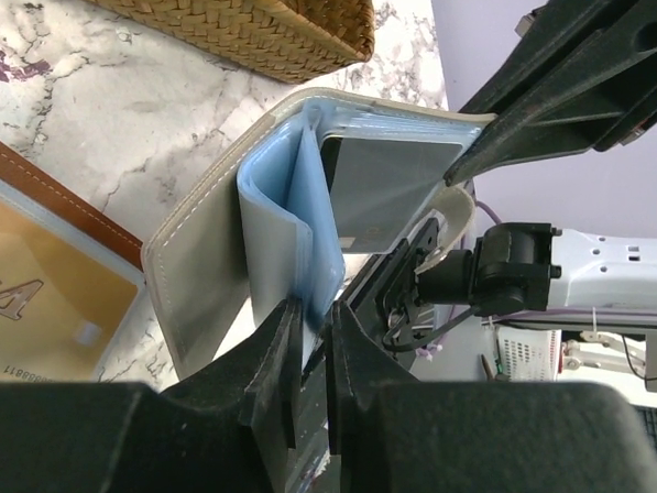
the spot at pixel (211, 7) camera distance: 0.191 metres.
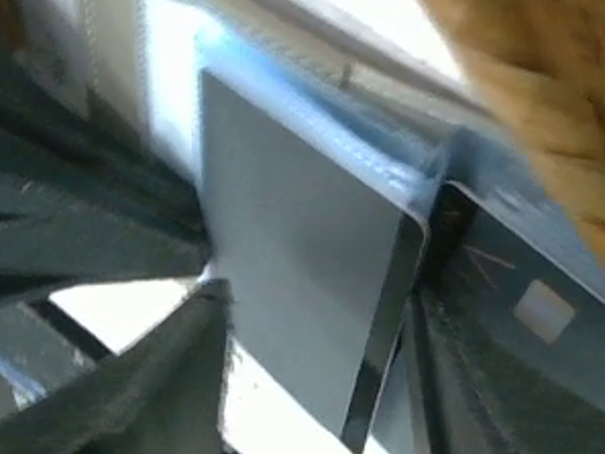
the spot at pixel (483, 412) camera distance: 0.083 metres.
